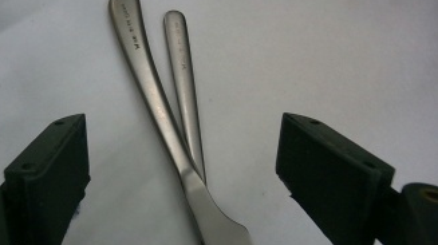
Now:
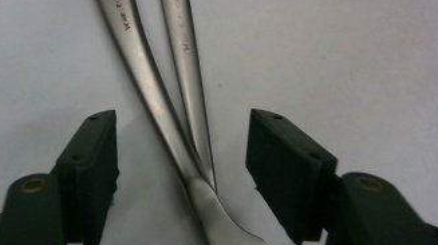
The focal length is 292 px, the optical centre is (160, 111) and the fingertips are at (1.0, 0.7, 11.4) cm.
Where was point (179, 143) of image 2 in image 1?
[176, 141]
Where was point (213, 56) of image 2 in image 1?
[206, 76]
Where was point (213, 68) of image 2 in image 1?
[205, 86]
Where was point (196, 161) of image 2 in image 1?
[189, 158]
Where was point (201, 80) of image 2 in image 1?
[195, 94]
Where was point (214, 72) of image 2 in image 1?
[206, 89]
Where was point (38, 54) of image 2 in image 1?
[61, 63]
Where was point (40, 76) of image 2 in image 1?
[61, 82]
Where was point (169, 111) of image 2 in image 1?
[169, 115]
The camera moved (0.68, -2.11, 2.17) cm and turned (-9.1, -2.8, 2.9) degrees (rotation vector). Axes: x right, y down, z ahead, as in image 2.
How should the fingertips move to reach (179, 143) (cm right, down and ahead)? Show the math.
Same point in image 1: (176, 141)
Lens distortion: small
Corrected for the turn = (176, 141) rotated by (9.1, 2.8, -2.9) degrees = (191, 93)
Disparity in y = 93 - 143 = -50 px
Pixels from centre = 93 - 111 = -18 px
Depth = (focal length × move down - pixels from centre × move ahead) / disparity = (292 × (-2.11) - (-18) × 2.17) / (-50) = (-616.12 - (-39.06)) / (-50) = -577.06 / (-50) = 11.5 cm
Right of the camera = (x - centre x) × depth / focal length = (179 - 160) × 11.5 / 292 = 0.7 cm
Down from the camera = (y - centre y) × depth / focal length = (143 - 111) × 11.5 / 292 = 1.3 cm
Offset = (right, down, depth) - fingertips = (0.7, 1.3, 11.5) - (1.0, 0.7, 11.4) = (-0.3, 0.6, 0.1) cm
Is that point where the fingertips would close? yes
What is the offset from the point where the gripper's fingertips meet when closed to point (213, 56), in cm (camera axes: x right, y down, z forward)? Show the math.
Same point in image 1: (206, 76)
Lens distortion: small
Corrected for the turn = (206, 76) rotated by (9.1, 2.8, -2.9) degrees = (219, 24)
Disparity in y = 24 - 56 = -32 px
Pixels from centre = 24 - 111 = -87 px
Depth = (focal length × move down - pixels from centre × move ahead) / disparity = (292 × (-2.11) - (-87) × 2.17) / (-32) = (-616.12 - (-188.79)) / (-32) = -427.33 / (-32) = 13.4 cm
Right of the camera = (x - centre x) × depth / focal length = (213 - 160) × 13.4 / 292 = 2.4 cm
Down from the camera = (y - centre y) × depth / focal length = (56 - 111) × 13.4 / 292 = -2.5 cm
Offset = (right, down, depth) - fingertips = (2.4, -2.5, 13.4) - (1.0, 0.7, 11.4) = (1.4, -3.2, 2.0) cm
Is that point where the fingertips would close? no
